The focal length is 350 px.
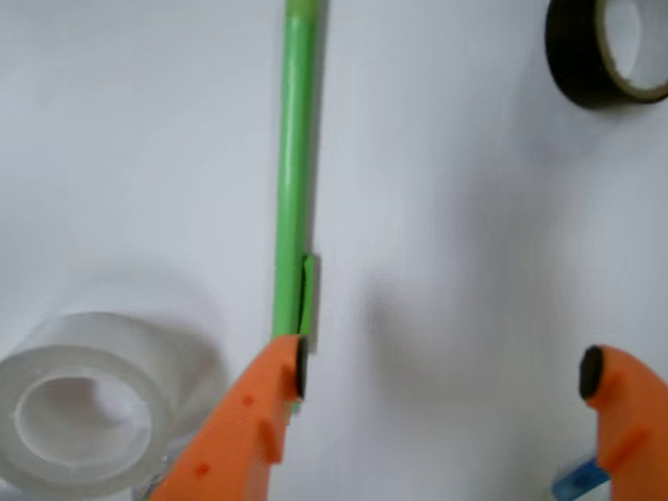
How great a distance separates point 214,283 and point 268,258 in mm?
17

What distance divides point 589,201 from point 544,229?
0.85 inches

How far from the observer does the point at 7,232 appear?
9.0 cm

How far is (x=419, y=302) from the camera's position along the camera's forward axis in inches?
4.98

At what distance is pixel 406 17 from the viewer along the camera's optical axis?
4.21 inches

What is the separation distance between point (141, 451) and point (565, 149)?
0.16m

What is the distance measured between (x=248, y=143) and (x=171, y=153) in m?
0.02

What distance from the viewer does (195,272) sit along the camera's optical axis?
0.10 metres

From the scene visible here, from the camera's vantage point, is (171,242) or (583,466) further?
(583,466)

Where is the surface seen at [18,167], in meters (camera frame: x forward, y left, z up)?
(0.088, 0.082, 0.022)

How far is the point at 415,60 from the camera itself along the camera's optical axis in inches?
4.33

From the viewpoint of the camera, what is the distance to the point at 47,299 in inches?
3.74

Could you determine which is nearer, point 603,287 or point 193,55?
point 193,55

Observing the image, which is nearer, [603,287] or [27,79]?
[27,79]

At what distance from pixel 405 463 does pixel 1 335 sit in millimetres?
140

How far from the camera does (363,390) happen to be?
129 mm

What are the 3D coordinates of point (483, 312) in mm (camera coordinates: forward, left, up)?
(134, -52, -21)

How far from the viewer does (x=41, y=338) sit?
86 millimetres

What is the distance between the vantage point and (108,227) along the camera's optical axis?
0.10 meters

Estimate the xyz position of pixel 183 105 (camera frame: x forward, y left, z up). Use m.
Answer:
(0.096, 0.044, 0.040)

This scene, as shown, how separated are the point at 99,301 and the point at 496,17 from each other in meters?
0.15
